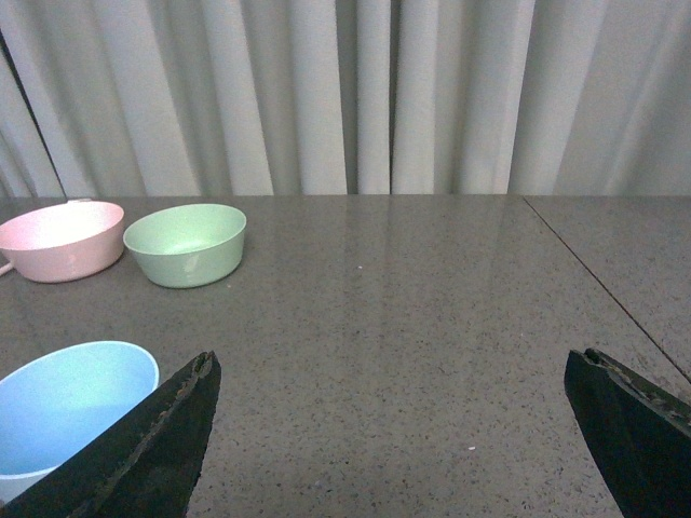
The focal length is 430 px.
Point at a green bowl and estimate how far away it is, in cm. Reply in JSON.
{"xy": [171, 245], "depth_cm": 47.6}
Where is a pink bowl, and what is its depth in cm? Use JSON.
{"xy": [66, 227], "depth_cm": 48.3}
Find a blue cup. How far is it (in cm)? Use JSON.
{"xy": [66, 396], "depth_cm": 22.3}
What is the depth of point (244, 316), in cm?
37.4
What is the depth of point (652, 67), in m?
0.567
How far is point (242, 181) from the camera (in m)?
0.629
